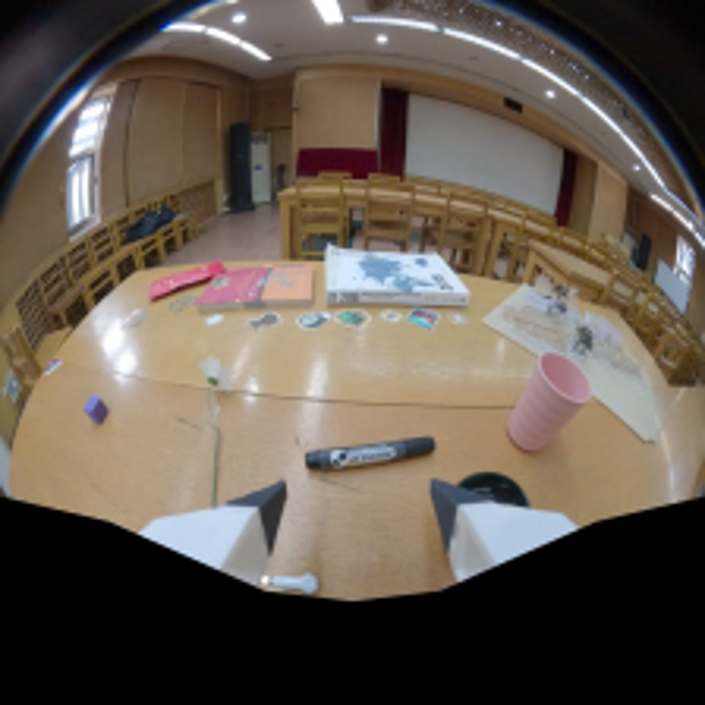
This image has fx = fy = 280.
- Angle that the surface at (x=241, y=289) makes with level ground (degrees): 1
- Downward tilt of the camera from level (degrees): 40
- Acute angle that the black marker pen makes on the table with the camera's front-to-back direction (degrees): 78
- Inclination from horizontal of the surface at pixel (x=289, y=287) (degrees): 2
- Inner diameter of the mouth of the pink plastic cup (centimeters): 7
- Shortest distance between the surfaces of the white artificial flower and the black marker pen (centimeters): 14
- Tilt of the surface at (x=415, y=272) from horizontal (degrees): 1
